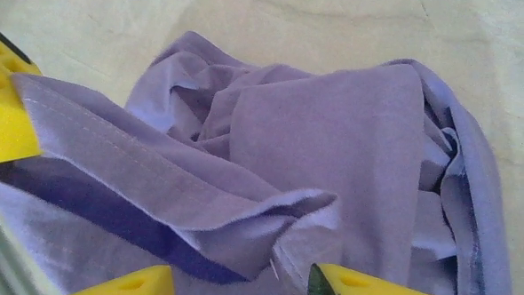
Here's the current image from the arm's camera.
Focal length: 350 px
* **the t-shirt @ <311, 141> sideways distance from gripper:** Right 0.04 m.
* **fingertips to the t-shirt @ <311, 141> along approach axis:** 0.12 m.
